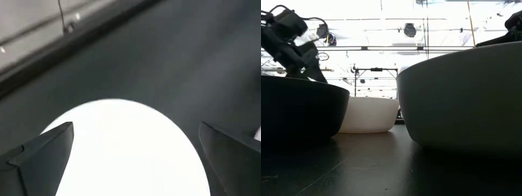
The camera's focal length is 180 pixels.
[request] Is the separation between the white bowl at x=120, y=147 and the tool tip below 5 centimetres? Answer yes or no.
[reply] no
